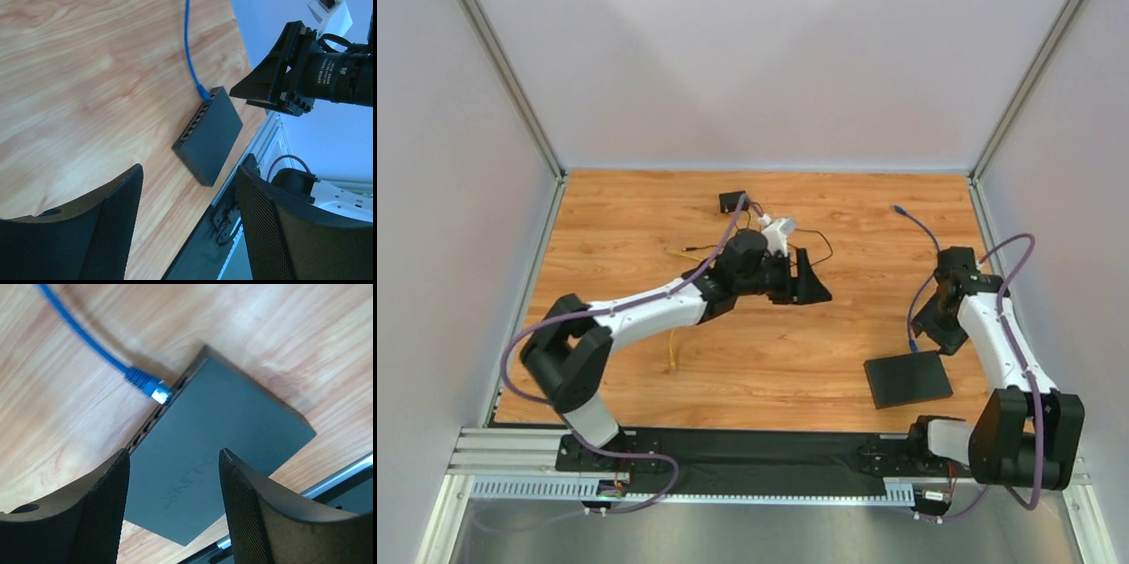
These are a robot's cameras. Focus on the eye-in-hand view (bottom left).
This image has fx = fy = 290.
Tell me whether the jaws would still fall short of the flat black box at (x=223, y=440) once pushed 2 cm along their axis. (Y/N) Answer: Y
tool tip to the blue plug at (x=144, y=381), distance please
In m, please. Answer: It measures 0.063 m.
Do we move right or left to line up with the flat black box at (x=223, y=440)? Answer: Going by the photo, right.
